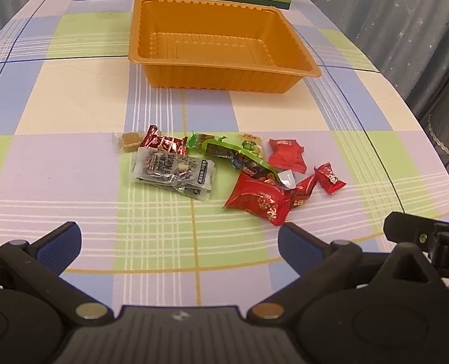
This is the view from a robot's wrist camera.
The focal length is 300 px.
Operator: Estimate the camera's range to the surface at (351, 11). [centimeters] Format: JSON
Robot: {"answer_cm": 90.2}
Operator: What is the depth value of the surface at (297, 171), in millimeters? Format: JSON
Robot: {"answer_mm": 341}
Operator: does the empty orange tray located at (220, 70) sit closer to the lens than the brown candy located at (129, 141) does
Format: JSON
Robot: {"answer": false}
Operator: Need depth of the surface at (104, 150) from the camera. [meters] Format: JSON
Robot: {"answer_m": 0.329}
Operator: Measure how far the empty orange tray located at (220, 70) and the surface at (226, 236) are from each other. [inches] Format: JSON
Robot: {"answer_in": 8.6}
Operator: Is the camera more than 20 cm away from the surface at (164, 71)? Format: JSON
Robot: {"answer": true}
